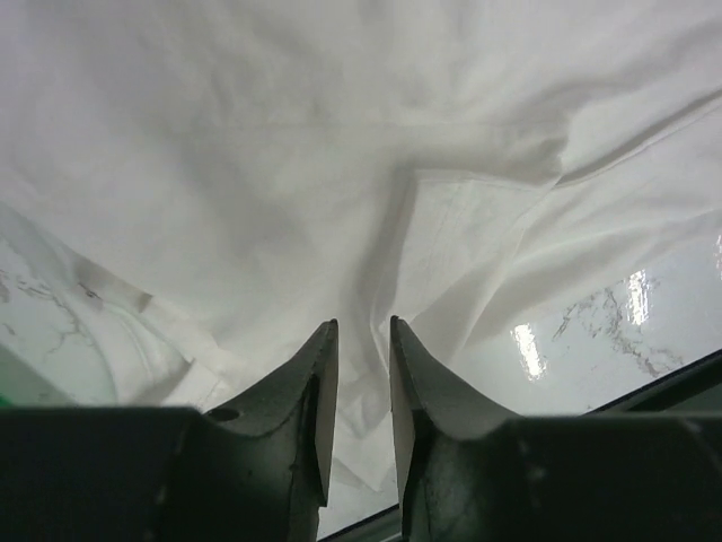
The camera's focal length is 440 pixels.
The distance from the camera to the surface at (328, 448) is 12 centimeters.
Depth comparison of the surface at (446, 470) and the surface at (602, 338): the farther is the surface at (602, 338).
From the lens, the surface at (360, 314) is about 23 centimeters away.
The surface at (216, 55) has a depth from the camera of 16 centimeters.
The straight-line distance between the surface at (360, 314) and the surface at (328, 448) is 11 centimeters.
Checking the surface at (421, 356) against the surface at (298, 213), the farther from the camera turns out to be the surface at (298, 213).
